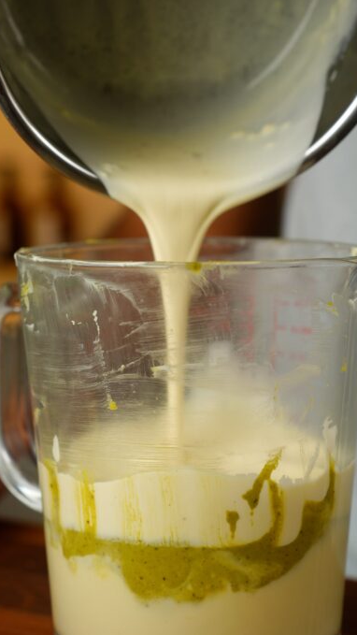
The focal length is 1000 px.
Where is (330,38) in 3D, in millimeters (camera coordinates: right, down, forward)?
(89, -163, 581)

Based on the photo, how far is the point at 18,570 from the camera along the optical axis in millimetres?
697

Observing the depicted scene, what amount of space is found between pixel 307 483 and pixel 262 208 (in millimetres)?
575

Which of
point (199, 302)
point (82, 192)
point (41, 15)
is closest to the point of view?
point (199, 302)

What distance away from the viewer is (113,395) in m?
0.49

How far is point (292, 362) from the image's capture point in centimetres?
49

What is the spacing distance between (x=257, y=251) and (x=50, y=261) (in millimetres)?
180

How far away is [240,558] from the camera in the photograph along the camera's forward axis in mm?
487

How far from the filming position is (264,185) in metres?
0.59

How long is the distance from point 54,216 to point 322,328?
1.86 meters

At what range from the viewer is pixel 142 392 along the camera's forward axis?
0.48 m

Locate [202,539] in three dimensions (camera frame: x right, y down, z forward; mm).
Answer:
(11, 106, 482)

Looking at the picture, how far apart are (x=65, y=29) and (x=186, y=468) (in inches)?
10.8

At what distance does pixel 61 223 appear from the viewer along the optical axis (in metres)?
2.32

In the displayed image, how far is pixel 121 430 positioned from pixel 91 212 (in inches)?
74.7

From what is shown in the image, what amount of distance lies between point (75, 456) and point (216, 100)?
23cm

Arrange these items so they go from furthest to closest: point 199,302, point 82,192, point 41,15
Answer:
point 82,192, point 41,15, point 199,302

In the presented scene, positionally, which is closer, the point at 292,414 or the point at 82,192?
the point at 292,414

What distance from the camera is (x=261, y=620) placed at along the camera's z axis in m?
0.50

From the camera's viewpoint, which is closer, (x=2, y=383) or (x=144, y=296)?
(x=144, y=296)

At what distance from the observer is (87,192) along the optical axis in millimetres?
2273

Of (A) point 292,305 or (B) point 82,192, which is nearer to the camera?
(A) point 292,305

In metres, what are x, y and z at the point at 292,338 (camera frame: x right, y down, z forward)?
(0.06, 0.01, 0.49)
